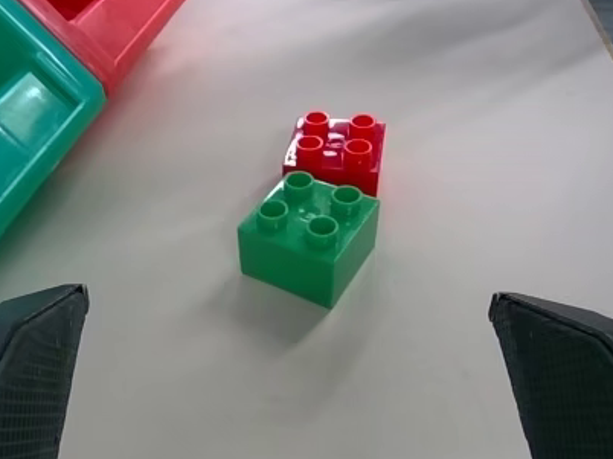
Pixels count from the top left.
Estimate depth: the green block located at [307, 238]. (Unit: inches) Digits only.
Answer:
6.8
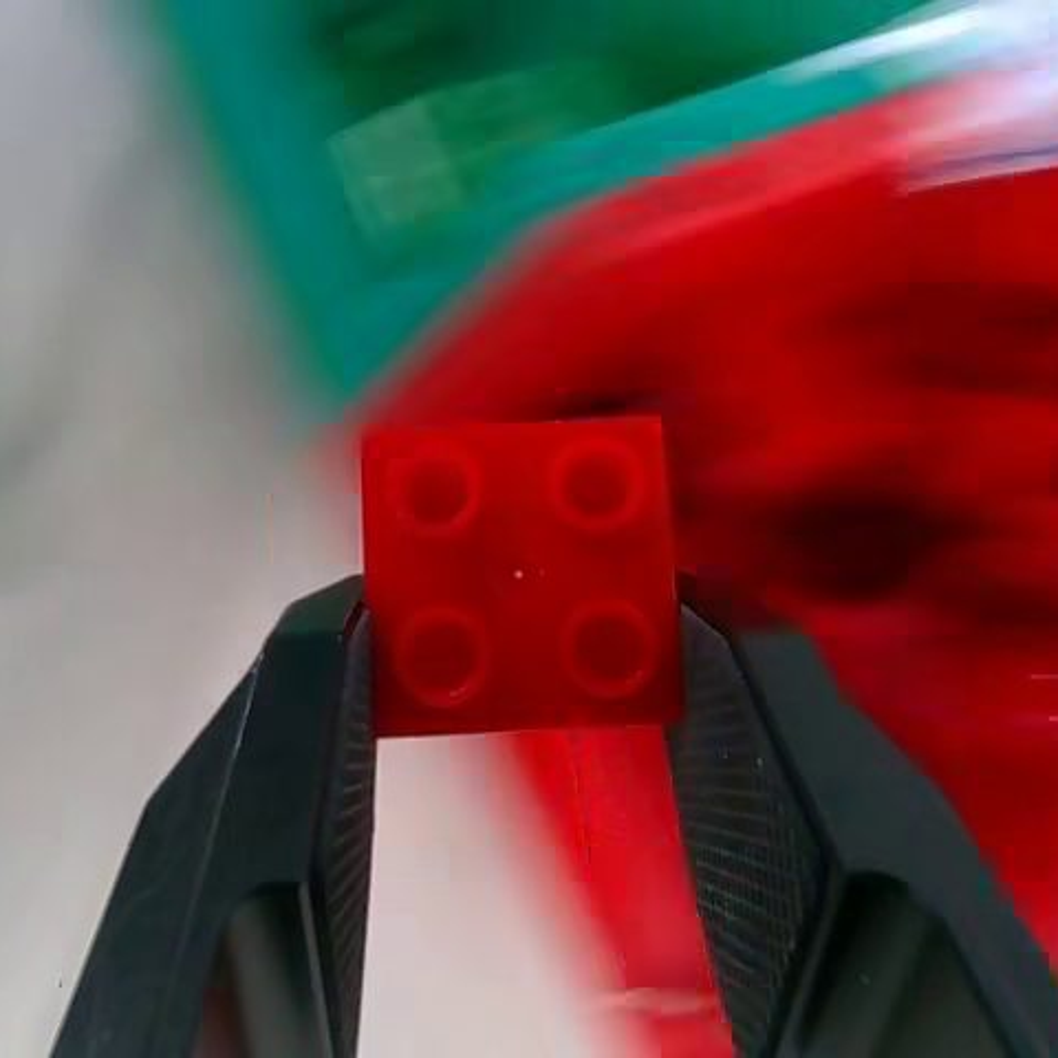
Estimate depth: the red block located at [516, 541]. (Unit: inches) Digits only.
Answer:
3.4
